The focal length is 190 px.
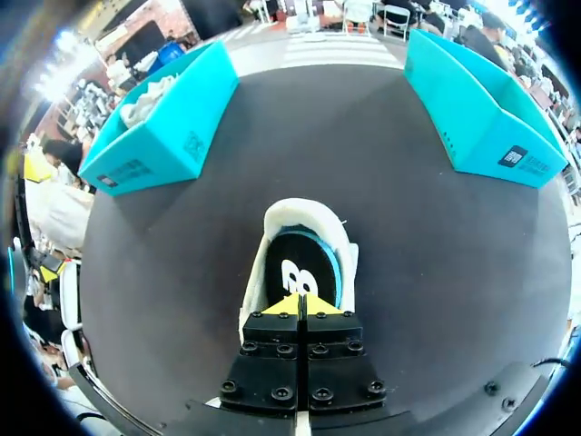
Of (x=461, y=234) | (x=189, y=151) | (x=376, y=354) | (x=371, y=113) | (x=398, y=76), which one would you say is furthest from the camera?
(x=398, y=76)

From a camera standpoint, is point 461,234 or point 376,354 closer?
point 376,354

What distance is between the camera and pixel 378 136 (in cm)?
25.5

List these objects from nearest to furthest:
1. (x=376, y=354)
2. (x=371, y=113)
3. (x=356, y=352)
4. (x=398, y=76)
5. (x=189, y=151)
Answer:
(x=356, y=352) → (x=376, y=354) → (x=189, y=151) → (x=371, y=113) → (x=398, y=76)

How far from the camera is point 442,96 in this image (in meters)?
0.20

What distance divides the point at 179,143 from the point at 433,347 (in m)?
0.43

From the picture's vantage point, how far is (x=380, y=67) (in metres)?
0.33

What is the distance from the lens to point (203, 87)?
23.9 cm

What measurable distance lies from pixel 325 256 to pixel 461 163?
26.5 cm

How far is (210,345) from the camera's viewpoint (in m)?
0.19

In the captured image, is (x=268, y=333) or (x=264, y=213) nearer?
(x=268, y=333)

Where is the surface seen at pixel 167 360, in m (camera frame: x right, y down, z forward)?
(-0.219, 0.220, 0.188)

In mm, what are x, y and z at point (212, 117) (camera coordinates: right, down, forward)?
(-168, -197, 288)

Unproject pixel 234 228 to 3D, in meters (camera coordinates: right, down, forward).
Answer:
(-0.089, 0.007, 0.239)

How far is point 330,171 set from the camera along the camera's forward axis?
0.25 m

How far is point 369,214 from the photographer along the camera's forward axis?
22.1 cm

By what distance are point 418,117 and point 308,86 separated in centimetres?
22.4

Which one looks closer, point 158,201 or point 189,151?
point 189,151

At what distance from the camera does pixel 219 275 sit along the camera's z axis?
0.22 m

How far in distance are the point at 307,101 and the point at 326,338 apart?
0.36 meters

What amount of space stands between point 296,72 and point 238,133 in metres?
0.23

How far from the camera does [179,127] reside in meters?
0.21

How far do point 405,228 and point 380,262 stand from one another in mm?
53
